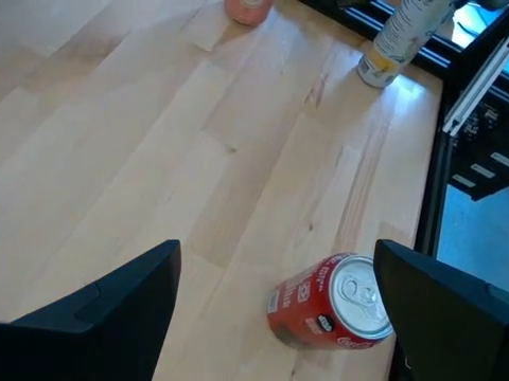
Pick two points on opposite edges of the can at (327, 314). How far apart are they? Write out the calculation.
True size ~ 5.6 cm
Opposite edges: (313, 266), (337, 348)
Size in the image = sqrt((337 - 313)**2 + (348 - 266)**2) = 85 px
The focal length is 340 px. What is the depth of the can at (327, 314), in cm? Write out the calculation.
Distance = focal length * true size / size in the image = 340 * 5.6 / 85 = 22.4 cm
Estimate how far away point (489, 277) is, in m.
1.410
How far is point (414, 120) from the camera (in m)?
0.489
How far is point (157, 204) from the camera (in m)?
0.342
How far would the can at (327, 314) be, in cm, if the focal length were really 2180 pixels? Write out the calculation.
Distance = focal length * true size / size in the image = 2180 * 5.6 / 85 = 143.6 cm
